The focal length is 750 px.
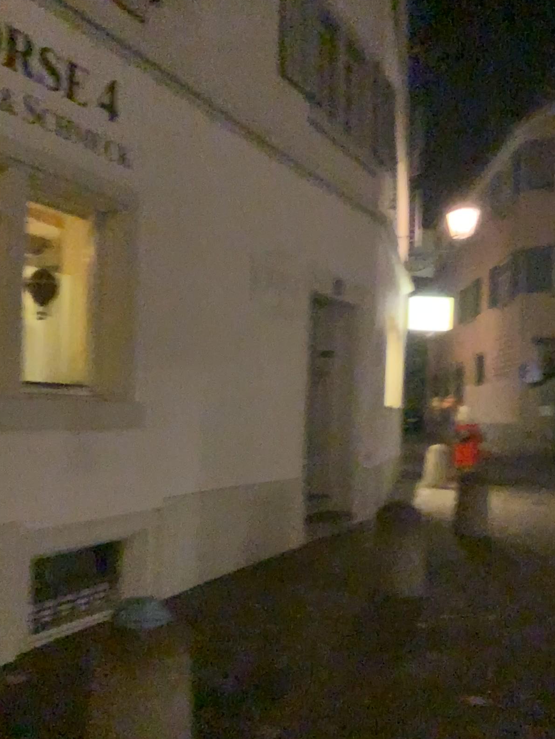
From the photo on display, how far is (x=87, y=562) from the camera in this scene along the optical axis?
15.0ft

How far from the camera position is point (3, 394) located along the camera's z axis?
13.3 feet

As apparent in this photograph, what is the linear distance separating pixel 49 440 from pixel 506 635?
3.04m

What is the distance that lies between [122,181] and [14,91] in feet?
2.90

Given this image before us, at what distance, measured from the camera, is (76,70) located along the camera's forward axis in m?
4.32

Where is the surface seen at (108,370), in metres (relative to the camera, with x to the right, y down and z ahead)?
(-1.07, 0.01, 4.74)

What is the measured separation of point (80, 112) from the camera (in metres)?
4.35

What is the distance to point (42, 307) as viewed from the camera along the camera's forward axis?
4563 millimetres

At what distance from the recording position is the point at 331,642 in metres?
4.37

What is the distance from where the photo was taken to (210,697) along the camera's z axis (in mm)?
3564

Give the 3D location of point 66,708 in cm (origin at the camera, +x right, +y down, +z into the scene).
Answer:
(-95, 153, 334)

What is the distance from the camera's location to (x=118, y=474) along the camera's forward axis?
15.5ft

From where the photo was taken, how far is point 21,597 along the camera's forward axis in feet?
13.1

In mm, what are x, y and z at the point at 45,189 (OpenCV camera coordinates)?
(-1298, -1011, 4212)

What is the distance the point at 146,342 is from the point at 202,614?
1.80 m

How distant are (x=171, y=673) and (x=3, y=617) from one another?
1634mm
